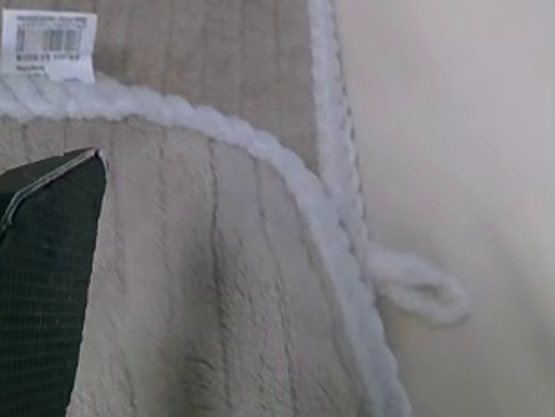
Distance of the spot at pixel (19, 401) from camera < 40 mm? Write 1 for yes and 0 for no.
0

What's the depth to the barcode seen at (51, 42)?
~16.7 cm

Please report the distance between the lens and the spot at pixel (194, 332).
~14.7 cm

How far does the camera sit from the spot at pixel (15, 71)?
~15.8 cm

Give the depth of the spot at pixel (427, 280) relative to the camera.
~20.9 cm

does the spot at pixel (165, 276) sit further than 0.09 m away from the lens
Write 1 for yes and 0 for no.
1

